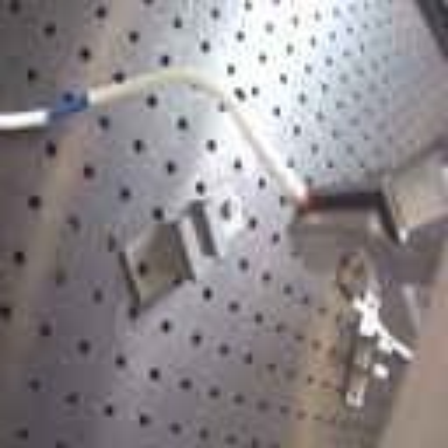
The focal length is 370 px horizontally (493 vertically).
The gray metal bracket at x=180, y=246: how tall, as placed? ~28 mm
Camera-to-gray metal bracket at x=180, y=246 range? ~216 mm
